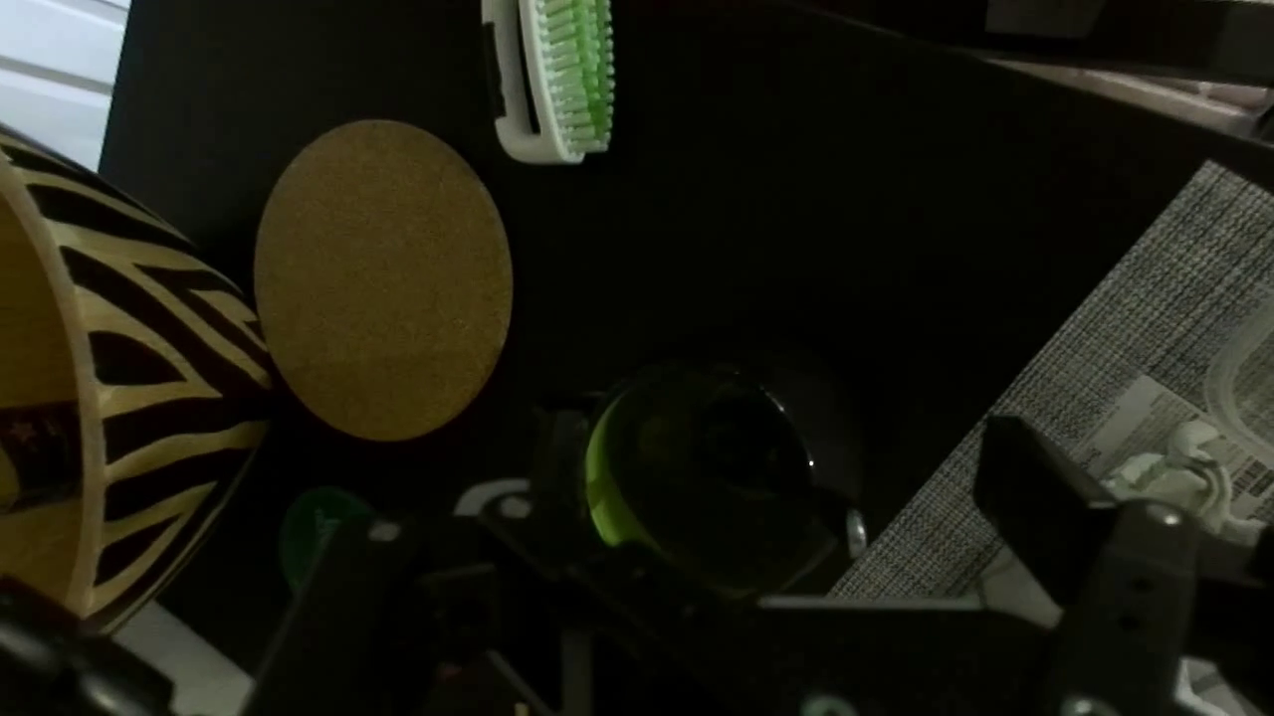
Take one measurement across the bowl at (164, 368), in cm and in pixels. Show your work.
Real span: about 20.3 cm
Edges: (138, 206), (138, 610)
Apparent span = 610 - 206 = 404 px
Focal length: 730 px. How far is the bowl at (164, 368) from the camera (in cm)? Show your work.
Distance from the camera = focal length * real span / apparent span = 730 * 20.3 / 404 = 36.7 cm
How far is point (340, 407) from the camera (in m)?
0.45
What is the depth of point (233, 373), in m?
0.40
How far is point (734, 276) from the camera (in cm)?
34.7
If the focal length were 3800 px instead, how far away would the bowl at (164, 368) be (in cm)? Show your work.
Distance from the camera = focal length * real span / apparent span = 3800 * 20.3 / 404 = 190.9 cm
